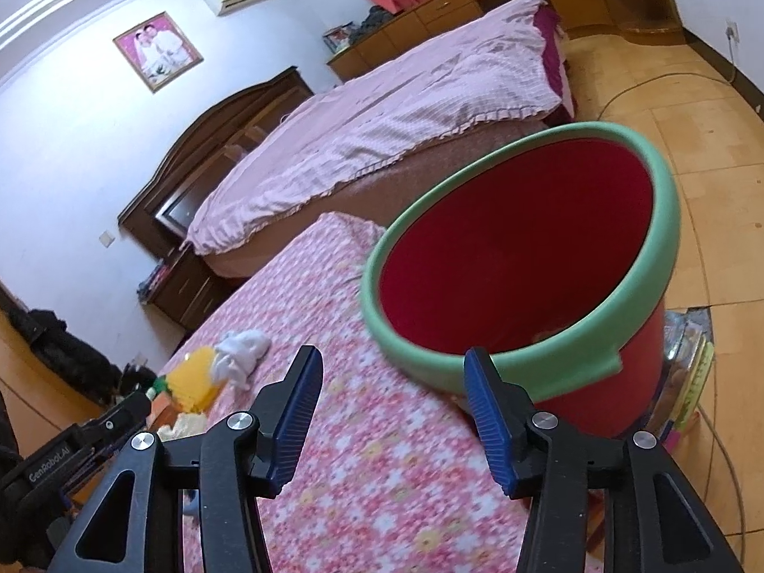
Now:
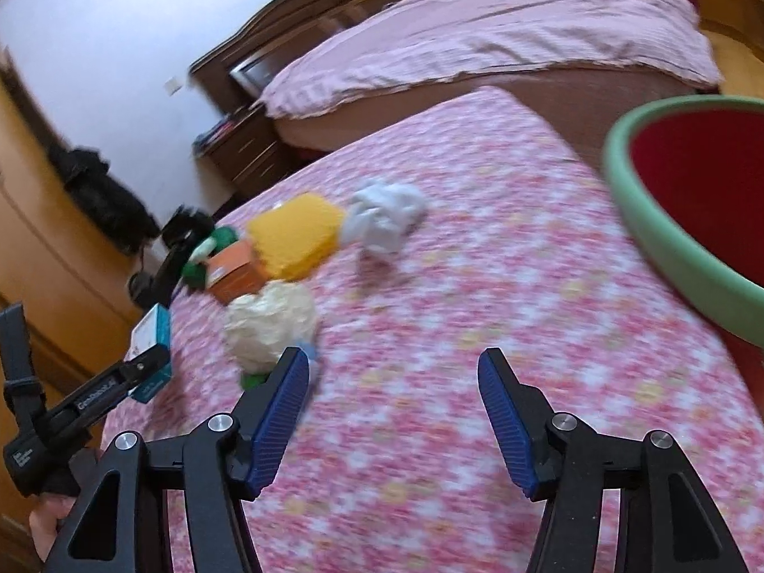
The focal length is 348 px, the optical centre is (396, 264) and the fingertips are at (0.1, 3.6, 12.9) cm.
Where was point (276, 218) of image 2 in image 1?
[185, 369]
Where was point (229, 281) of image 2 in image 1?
[161, 420]
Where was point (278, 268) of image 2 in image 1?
[189, 407]
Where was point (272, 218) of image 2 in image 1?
[182, 369]
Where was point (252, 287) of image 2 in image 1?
[172, 421]
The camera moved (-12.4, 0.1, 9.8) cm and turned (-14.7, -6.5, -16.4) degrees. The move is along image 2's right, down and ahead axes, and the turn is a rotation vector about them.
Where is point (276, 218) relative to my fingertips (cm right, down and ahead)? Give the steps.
In image 1: (185, 369)
Lens distortion: too large to triangulate
Estimated depth ≈ 30.1 cm
Right of the camera ≈ -10.8 cm
Down from the camera ≈ -4.2 cm
From the fingertips = (right, down, depth) − fingertips = (-10.8, -4.2, 30.1) − (0.1, 3.6, 12.9) = (-10.9, -7.8, 17.2) cm
Between the fingers? no
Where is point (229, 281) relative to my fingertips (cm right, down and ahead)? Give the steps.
In image 1: (161, 420)
Lens distortion: too large to triangulate
Estimated depth ≈ 24.5 cm
Right of the camera ≈ -12.8 cm
Down from the camera ≈ 1.3 cm
From the fingertips = (right, down, depth) − fingertips = (-12.8, 1.3, 24.5) − (0.1, 3.6, 12.9) = (-12.9, -2.3, 11.6) cm
Between the fingers? no
